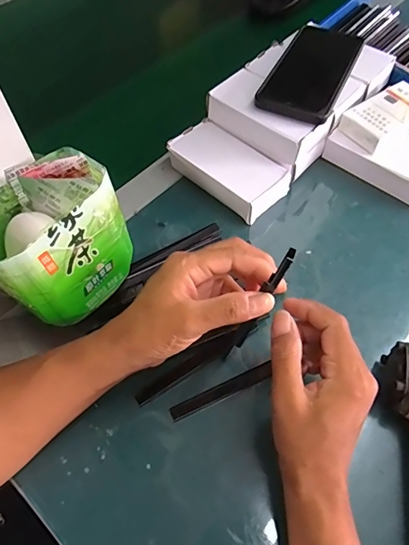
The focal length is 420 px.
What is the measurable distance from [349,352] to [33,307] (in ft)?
0.728

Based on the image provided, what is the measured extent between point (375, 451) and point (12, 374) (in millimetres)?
279

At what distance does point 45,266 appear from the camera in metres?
0.283

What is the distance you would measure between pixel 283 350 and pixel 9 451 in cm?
20.0

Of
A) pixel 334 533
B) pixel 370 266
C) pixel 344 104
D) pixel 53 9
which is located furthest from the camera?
pixel 53 9

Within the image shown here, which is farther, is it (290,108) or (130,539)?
(290,108)

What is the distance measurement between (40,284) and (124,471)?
154 millimetres

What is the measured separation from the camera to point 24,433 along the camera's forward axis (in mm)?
289

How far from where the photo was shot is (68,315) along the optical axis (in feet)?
1.065

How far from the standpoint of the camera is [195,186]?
468 millimetres

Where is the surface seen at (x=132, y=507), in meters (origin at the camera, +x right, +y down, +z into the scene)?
(-0.052, 0.170, 0.303)

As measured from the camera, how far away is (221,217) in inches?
17.23

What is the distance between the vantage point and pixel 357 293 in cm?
39.3

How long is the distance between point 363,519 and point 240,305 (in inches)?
7.55

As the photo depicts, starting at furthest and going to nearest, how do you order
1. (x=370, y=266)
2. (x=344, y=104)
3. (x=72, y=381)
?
(x=344, y=104), (x=370, y=266), (x=72, y=381)

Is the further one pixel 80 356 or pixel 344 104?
pixel 344 104

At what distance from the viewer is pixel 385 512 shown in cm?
30.3

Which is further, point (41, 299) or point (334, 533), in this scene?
point (41, 299)

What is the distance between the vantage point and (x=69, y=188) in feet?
0.957

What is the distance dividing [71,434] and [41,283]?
0.128 meters

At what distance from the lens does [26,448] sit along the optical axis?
296 millimetres

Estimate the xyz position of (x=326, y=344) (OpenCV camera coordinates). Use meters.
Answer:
(0.079, 0.047, 0.271)

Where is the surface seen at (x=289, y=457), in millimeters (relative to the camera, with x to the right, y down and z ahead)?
(53, 114, 257)
